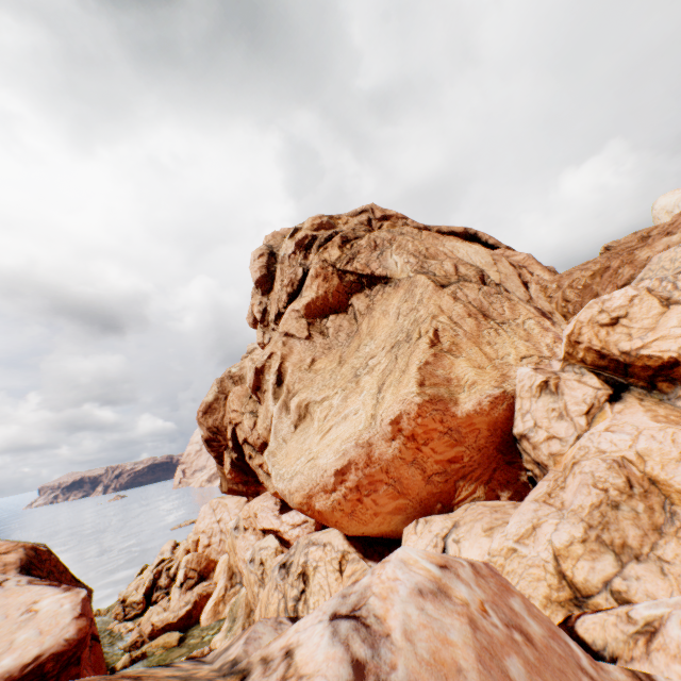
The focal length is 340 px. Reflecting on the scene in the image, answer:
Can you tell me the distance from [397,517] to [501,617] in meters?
10.5

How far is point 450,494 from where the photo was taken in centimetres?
1477

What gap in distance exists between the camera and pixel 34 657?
13.9 m

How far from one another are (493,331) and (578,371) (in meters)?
4.87

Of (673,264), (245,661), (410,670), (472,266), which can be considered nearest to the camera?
(410,670)

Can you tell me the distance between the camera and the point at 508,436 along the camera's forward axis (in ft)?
50.1

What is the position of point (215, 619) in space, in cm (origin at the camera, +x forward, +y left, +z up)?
(3531, 1297, -2897)

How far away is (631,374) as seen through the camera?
493 inches

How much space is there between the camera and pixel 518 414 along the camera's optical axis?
14844mm

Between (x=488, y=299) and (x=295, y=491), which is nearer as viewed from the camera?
(x=295, y=491)

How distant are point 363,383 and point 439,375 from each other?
149 inches

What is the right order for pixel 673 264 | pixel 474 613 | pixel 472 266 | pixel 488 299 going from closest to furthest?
pixel 474 613 < pixel 673 264 < pixel 488 299 < pixel 472 266

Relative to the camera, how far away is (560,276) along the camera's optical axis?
78.1 feet

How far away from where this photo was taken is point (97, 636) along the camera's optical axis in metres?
19.1

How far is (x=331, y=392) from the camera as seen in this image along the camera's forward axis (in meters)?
17.8

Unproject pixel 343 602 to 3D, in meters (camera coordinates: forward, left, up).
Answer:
(4.55, -0.04, -3.51)

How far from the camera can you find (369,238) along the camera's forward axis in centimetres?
2545

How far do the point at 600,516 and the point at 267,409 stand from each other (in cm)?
1590

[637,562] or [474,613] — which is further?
[637,562]

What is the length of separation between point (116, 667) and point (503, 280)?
146ft

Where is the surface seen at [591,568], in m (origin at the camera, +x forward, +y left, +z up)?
(7.66, -5.63, -5.13)

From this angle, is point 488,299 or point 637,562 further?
point 488,299

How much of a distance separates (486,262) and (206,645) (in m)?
40.1
